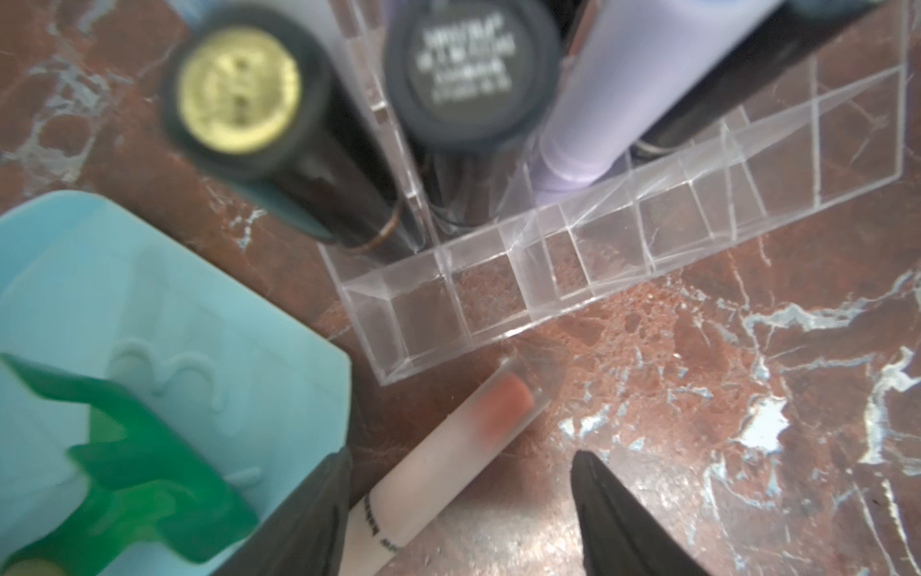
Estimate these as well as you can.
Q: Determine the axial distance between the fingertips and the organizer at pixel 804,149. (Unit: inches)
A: 2.8 in
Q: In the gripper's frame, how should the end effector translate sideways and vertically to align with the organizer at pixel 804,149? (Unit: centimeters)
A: 13.3 cm to the right / 7.6 cm up
